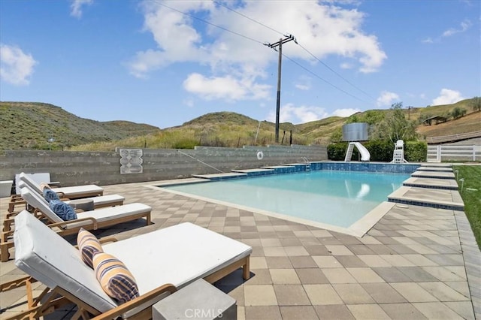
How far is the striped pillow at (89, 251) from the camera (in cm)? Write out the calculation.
Endpoints: (77, 236), (103, 252)
Actual size ≈ 24.1 cm
Apparent size = √((103 - 77)² + (252 - 236)²) = 31 px
Focal length ≈ 220 px
Depth = focal length · actual size / apparent size = 220 · 24.1 / 31 = 171.0 cm
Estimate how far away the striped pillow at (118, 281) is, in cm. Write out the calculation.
Endpoints: (99, 252), (129, 301)
Actual size ≈ 36.2 cm
Apparent size = √((129 - 99)² + (301 - 252)²) = 57 px
Depth = focal length · actual size / apparent size = 220 · 36.2 / 57 = 139.7 cm
